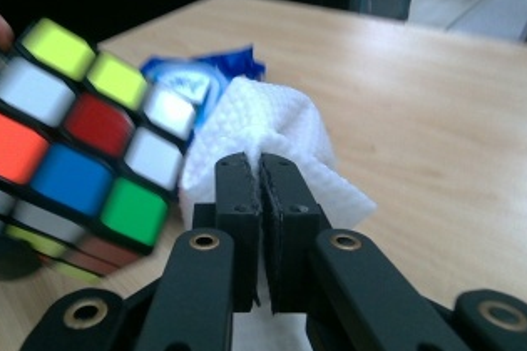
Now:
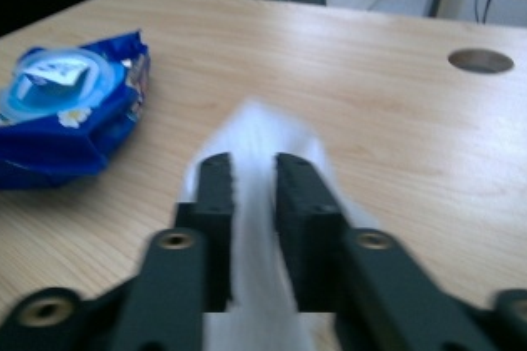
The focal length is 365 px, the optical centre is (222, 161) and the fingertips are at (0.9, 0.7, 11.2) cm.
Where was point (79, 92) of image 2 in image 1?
[204, 108]
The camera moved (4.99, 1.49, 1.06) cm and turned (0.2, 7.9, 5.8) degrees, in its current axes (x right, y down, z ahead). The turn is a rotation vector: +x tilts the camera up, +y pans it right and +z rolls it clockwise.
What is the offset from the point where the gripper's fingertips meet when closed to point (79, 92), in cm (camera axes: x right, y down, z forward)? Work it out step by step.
Match in image 1: (204, 108)
Lens distortion: small
Corrected for the turn = (204, 108) rotated by (-0.2, -7.9, -5.8) degrees = (148, 113)
Disparity in x = 148 - 79 = 69 px
Pixels from centre = 148 - 222 = -74 px
Depth = (focal length * move right - pixels from centre * move ahead) / disparity = (365 * 4.99 - (-74) * 1.06) / 69 = (1821.35 - (-78.44)) / 69 = 1899.79 / 69 = 27.5 cm
Right of the camera = (x - centre x) * depth / focal length = (79 - 222) * 27.5 / 365 = -10.8 cm
Down from the camera = (y - centre y) * depth / focal length = (92 - 161) * 27.5 / 365 = -5.2 cm
Offset = (right, down, depth) - fingertips = (-10.8, -5.2, 27.5) - (0.9, 0.7, 11.2) = (-11.7, -5.9, 16.3) cm
Would the fingertips close on that exact spot? no
